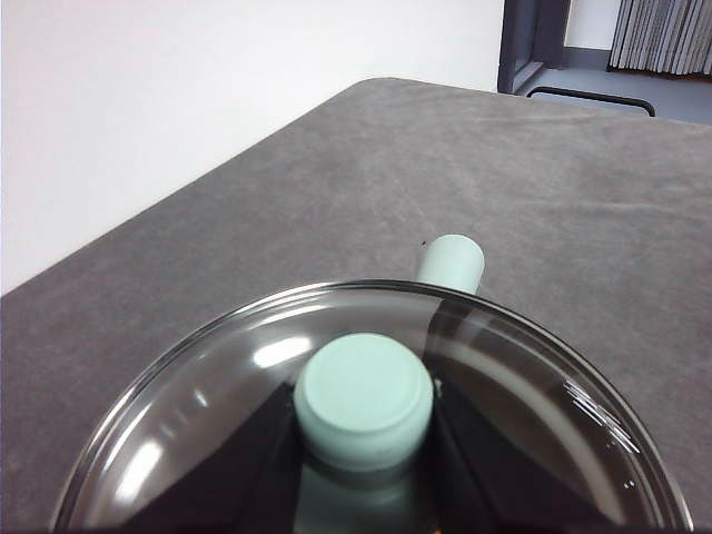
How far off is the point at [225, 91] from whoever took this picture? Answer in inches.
22.6 in

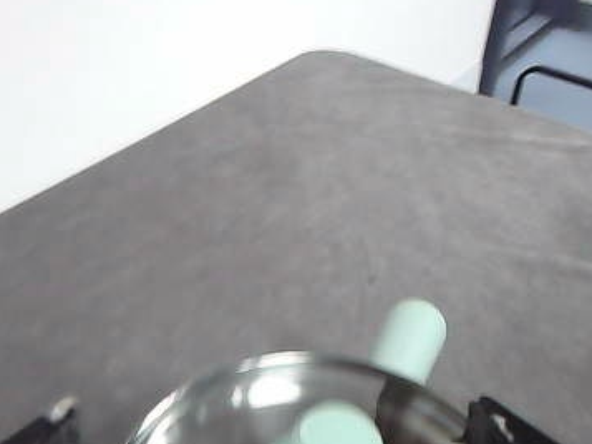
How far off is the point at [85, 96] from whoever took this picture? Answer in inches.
25.6 in

